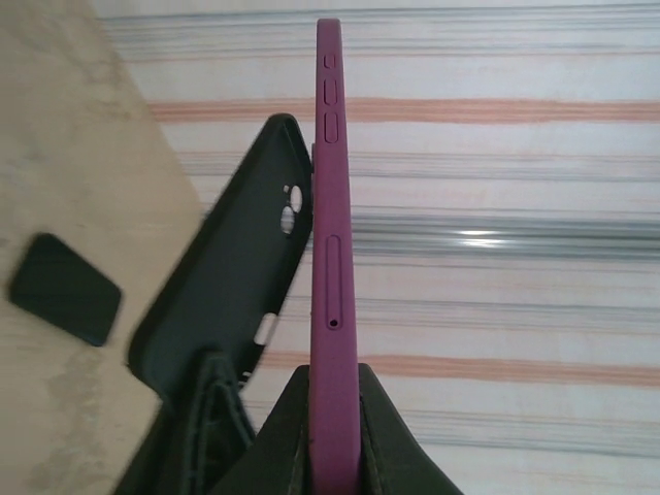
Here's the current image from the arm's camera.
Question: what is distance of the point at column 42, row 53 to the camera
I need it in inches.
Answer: around 15.1 in

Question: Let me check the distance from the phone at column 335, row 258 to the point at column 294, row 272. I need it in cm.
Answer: around 15.7 cm

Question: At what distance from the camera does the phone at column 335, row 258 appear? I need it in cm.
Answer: around 8.5 cm

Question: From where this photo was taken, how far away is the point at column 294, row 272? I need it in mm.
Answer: around 241 mm

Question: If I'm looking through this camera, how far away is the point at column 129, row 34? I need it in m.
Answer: around 0.479 m

